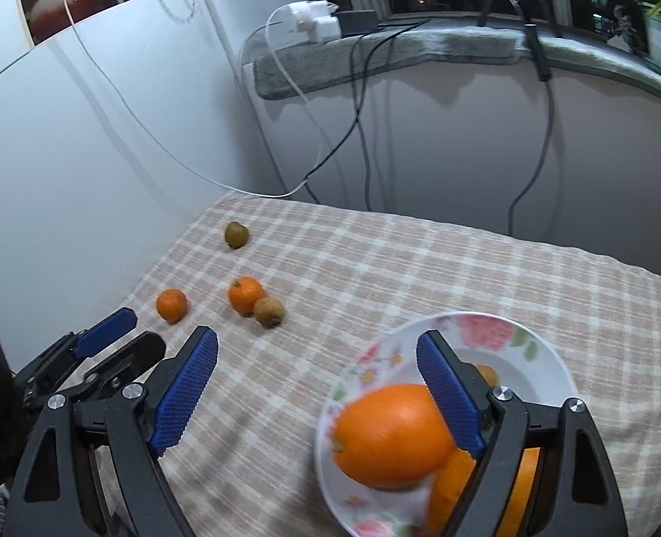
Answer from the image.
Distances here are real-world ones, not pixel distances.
If I drew a straight line from pixel (219, 161) to pixel (399, 375), how long would it be? Answer in a sentence.
Answer:
It comes to 45.5 cm.
How far is pixel (123, 350) away from pixel (222, 272)? Tell me briefly.
Answer:
Close to 22.7 cm.
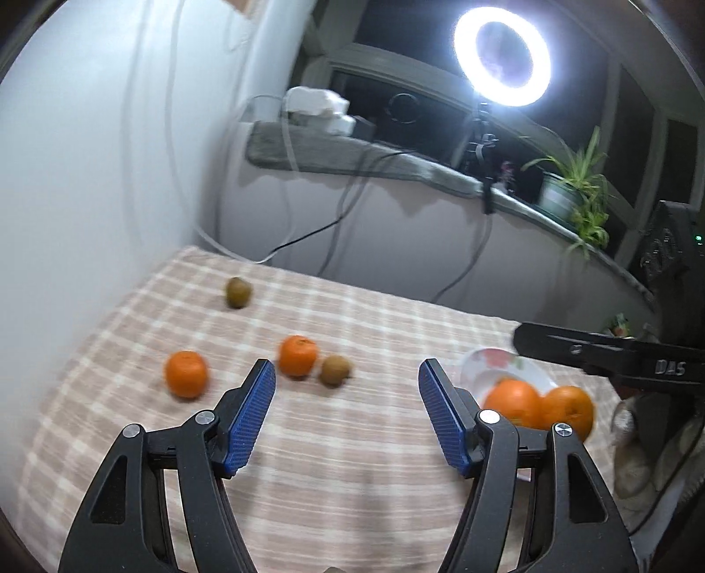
If I drew a straight line from pixel (307, 431) to pixel (220, 245), how long would it be? Answer in a sentence.
Answer:
It comes to 45.0 cm.
How far is pixel (339, 107) away from pixel (380, 128)? Tell me briefly.
Answer:
Close to 81.1 cm.
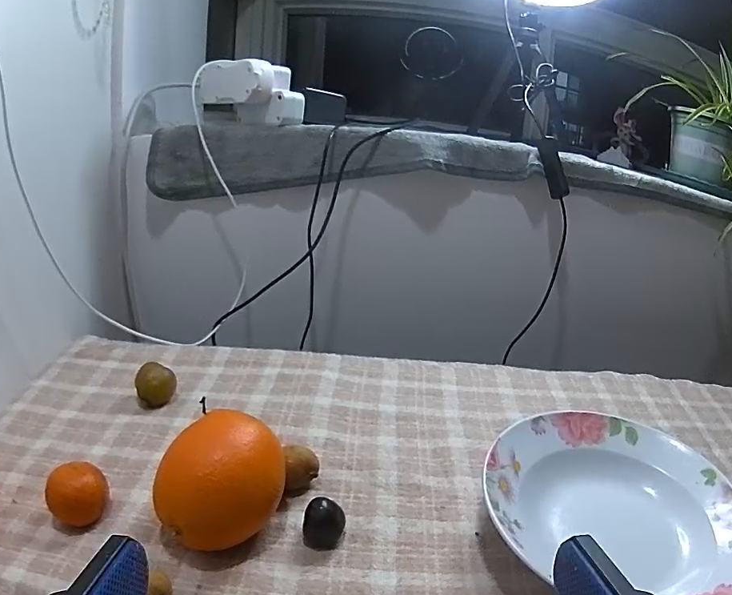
If I drew a straight line from pixel (71, 549) to pixel (574, 136), how long would it be? Answer in a sentence.
Answer:
It comes to 133.6 cm.
How far is pixel (527, 215) away from pixel (699, 144)? Tell me briefly.
Answer:
Close to 31.2 cm.
